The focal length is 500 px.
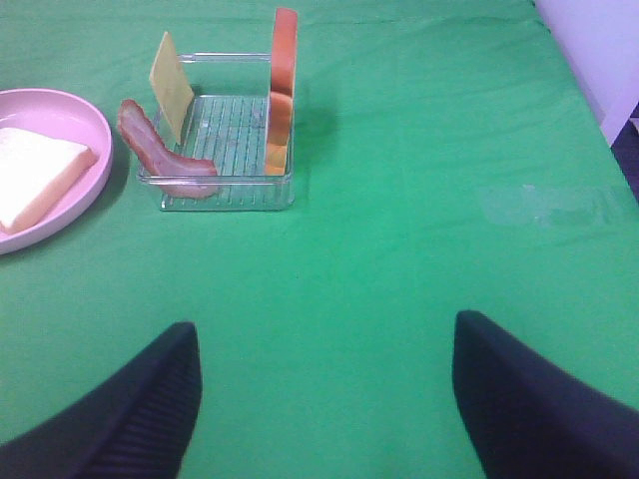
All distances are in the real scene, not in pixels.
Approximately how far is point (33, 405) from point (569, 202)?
476mm

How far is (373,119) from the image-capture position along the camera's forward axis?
55.0 cm

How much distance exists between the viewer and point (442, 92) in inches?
22.91

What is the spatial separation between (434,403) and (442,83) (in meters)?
0.383

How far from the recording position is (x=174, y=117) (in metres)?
0.514

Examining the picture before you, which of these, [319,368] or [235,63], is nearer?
[319,368]

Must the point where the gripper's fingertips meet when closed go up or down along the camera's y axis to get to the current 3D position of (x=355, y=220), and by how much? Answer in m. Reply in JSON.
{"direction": "up", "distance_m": 0.033}

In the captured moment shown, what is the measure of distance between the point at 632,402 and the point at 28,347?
1.447 feet

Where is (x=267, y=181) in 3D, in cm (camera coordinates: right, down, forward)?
(-4.7, -3.6, 44.5)

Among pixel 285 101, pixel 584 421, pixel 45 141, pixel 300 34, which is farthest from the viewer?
pixel 300 34

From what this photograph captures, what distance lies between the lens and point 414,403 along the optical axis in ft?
1.160

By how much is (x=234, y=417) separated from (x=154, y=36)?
19.91 inches

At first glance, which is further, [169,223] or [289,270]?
[169,223]

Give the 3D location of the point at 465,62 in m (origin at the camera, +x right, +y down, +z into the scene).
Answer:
(0.181, -0.197, 0.620)

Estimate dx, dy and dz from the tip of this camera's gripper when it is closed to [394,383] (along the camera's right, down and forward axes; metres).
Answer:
(0.054, 0.086, 0.242)

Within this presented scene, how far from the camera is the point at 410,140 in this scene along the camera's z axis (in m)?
0.530

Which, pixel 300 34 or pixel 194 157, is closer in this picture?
pixel 194 157

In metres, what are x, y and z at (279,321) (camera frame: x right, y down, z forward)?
(-0.032, 0.079, 0.393)

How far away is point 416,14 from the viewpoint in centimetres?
69.0

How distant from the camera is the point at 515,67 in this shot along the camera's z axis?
2.013ft

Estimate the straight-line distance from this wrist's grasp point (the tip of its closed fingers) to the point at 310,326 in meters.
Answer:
0.275

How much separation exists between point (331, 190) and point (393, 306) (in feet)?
0.450

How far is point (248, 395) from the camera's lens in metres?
0.356

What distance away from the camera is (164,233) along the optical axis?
448mm

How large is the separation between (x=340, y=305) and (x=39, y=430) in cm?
33.5

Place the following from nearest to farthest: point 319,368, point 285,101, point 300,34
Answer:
point 319,368 < point 285,101 < point 300,34

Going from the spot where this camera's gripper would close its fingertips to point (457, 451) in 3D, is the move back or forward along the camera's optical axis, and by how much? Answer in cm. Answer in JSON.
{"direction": "forward", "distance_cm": 21.3}
